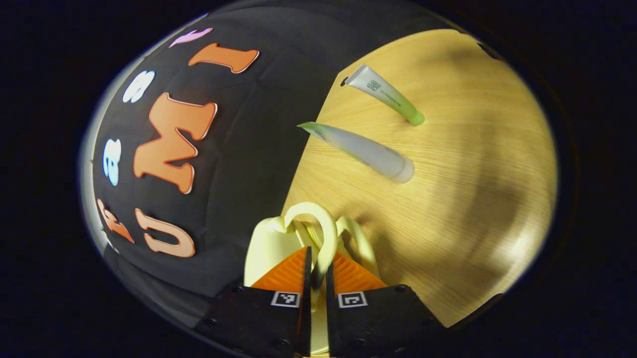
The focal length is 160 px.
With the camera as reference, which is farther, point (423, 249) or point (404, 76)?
point (404, 76)

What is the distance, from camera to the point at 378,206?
0.795 feet

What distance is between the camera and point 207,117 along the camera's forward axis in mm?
400

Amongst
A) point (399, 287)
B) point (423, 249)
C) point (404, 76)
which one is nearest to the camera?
point (399, 287)

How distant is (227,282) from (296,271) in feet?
2.99

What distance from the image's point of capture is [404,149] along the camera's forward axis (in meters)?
0.23

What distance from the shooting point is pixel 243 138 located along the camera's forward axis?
0.48 metres

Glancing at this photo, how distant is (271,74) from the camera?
0.46 meters

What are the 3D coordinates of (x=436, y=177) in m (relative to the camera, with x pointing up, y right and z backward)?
(0.006, 0.153, -0.164)

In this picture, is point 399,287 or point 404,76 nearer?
point 399,287

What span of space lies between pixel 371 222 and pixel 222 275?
0.83 m

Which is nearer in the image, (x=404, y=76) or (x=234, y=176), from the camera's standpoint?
(x=404, y=76)

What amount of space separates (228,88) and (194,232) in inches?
25.74

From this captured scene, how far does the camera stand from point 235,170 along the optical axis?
19.64 inches

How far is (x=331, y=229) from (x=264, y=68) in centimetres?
65.1

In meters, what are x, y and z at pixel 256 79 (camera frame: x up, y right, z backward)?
(0.439, -0.231, -0.452)

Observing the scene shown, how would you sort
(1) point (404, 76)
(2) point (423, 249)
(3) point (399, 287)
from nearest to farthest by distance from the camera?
(3) point (399, 287) → (2) point (423, 249) → (1) point (404, 76)

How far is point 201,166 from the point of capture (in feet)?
1.44

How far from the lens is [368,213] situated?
0.26 m

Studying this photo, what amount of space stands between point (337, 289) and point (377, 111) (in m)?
0.36

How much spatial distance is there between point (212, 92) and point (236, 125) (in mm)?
198

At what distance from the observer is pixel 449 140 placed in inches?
5.94

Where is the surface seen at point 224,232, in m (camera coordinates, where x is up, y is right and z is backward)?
(-0.238, -0.382, -0.544)
